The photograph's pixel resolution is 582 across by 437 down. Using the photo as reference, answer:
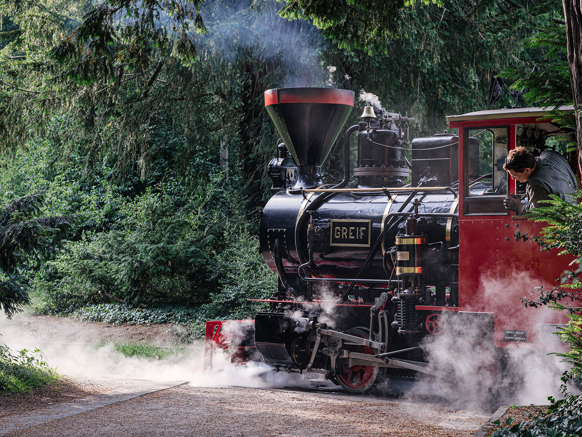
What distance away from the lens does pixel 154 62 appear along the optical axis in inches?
536

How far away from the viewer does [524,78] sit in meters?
4.28

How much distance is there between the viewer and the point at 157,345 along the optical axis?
1204cm

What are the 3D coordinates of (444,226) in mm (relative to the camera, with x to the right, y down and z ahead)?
(1609, 83, 6888)

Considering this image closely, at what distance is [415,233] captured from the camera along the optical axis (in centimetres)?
688

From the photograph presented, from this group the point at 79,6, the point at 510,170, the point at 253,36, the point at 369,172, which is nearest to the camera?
the point at 510,170

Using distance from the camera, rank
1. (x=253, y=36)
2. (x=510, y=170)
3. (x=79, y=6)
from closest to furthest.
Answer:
(x=510, y=170)
(x=253, y=36)
(x=79, y=6)

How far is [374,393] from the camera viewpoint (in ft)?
24.5

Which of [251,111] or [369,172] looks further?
[251,111]

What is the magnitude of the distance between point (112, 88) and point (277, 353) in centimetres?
788

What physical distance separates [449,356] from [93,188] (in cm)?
1302

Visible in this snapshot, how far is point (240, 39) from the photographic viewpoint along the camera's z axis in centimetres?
1284

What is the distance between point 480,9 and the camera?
13610 mm

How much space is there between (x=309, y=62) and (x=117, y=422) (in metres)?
8.69

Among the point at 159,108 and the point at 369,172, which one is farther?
the point at 159,108

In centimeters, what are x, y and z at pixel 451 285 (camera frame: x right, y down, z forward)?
(167, 70, 683)

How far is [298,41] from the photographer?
12.6 metres

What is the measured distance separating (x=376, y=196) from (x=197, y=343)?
18.7 ft

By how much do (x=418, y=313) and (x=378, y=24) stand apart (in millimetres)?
3085

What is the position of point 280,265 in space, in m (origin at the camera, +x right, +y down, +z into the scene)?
(-0.14, 0.59, 8.32)

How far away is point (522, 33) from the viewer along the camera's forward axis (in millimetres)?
12998

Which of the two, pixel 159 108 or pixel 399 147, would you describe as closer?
pixel 399 147

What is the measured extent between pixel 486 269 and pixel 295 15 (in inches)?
135
